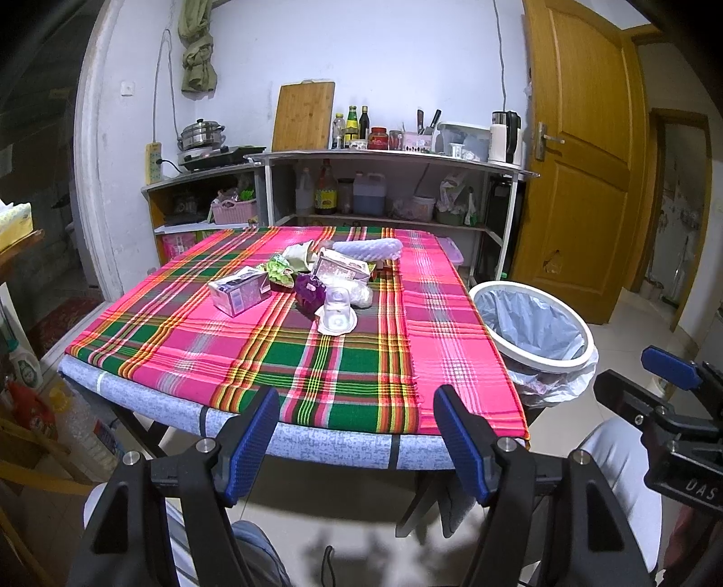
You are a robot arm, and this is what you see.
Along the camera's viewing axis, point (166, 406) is 8.1in out.
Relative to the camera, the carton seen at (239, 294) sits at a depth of 12.8in.
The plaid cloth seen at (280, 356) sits 10.6in from the camera.
